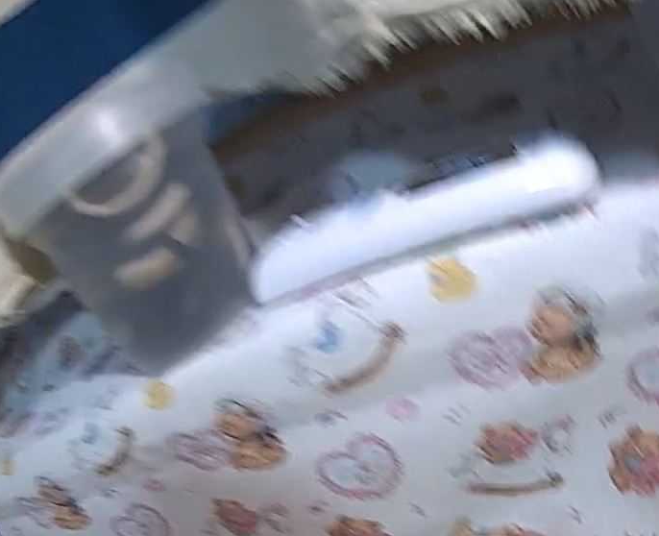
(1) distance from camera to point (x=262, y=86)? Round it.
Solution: 0.26m
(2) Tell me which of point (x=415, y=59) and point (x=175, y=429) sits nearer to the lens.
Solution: point (x=175, y=429)
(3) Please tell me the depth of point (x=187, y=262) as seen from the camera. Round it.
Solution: 0.24m
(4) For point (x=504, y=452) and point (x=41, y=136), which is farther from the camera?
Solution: point (x=41, y=136)
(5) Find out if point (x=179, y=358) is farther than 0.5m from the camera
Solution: no
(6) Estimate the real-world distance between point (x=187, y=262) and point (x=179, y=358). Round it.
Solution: 0.04m
